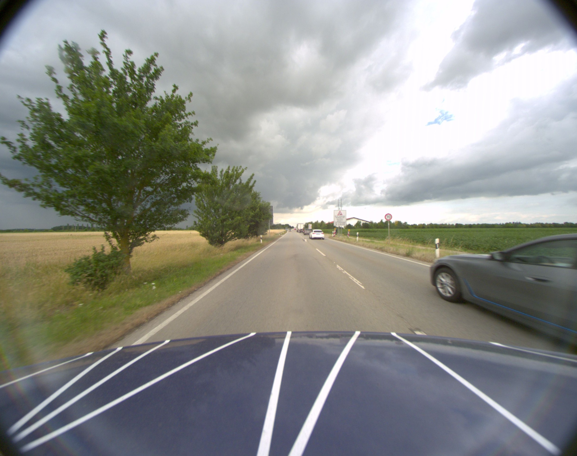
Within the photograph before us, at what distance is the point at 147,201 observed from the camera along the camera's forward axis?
7107 mm

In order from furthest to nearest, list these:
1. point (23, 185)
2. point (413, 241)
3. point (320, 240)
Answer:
point (320, 240) → point (413, 241) → point (23, 185)

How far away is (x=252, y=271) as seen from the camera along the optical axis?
26.3 ft

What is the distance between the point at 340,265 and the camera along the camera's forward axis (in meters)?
8.89

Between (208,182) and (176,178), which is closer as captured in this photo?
(176,178)

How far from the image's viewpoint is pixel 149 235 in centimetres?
700

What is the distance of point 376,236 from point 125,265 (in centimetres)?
3191

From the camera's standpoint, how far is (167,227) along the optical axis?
730 centimetres

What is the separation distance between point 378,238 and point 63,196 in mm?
33338

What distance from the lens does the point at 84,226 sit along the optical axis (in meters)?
6.44

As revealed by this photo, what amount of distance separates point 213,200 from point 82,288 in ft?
36.0

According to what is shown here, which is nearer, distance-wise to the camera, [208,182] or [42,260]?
[208,182]

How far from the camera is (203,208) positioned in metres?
13.7

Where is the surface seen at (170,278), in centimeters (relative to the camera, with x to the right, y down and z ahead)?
(-418, 170, 711)

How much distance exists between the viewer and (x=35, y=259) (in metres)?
11.9

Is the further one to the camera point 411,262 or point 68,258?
point 68,258

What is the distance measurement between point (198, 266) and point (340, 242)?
18.4 meters

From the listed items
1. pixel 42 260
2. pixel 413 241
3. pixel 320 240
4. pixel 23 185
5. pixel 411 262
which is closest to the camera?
pixel 23 185

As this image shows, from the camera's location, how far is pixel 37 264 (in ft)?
32.7

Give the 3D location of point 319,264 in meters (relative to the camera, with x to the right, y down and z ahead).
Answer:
(1.36, 1.55, 9.12)

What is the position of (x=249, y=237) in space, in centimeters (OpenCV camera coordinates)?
(-478, 88, 2435)

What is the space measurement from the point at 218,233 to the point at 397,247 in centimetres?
1343

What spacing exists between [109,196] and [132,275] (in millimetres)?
2970
